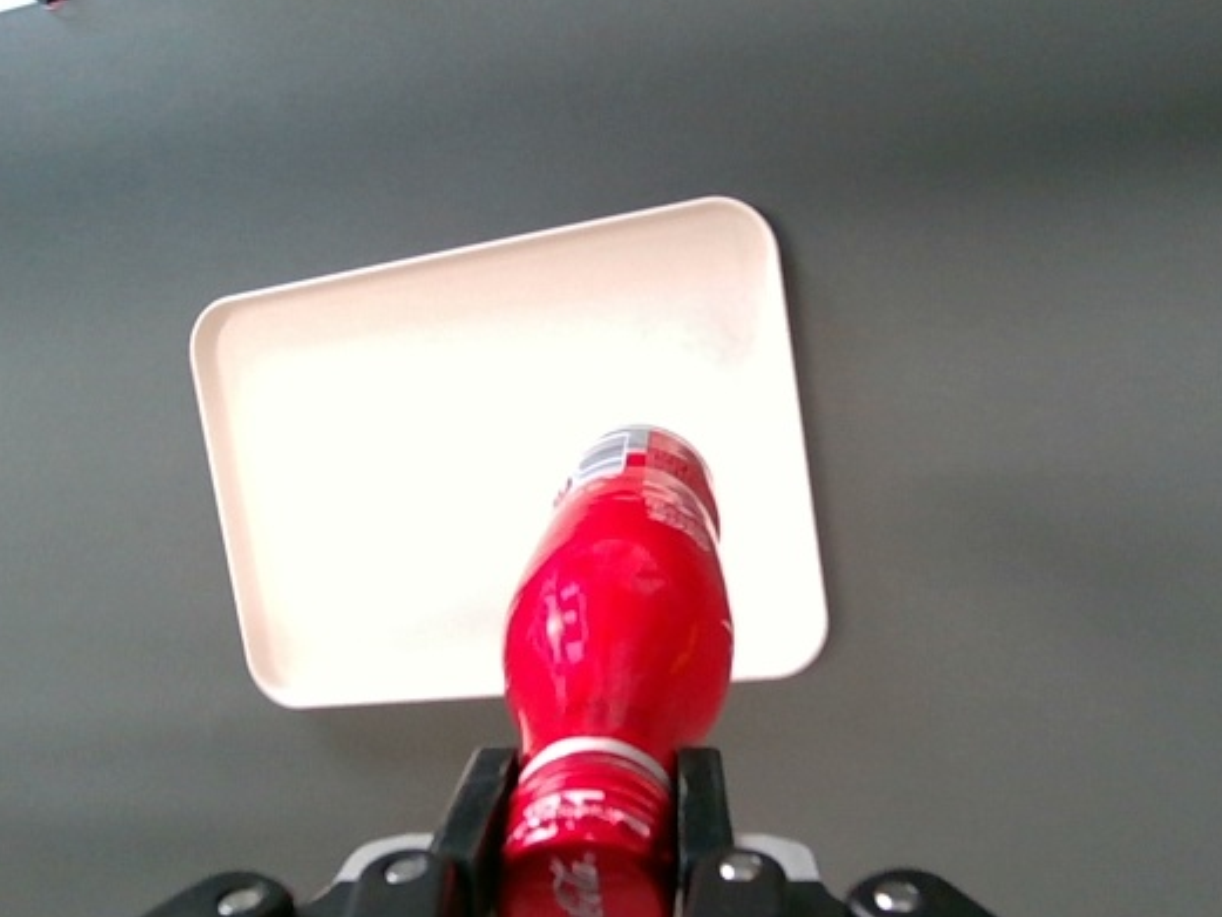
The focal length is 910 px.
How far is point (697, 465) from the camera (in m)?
0.251
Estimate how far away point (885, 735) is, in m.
0.485
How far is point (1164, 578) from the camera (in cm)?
44.5
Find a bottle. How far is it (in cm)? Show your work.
Pixel: (618, 622)
Edges: (508, 696), (721, 702)
Span in the image = sqrt((721 - 508)^2 + (702 - 696)^2) = 213 px
True span ≈ 4.0 cm
Depth = focal length * true span / span in the image = 910 * 4.0 / 213 = 17.1 cm
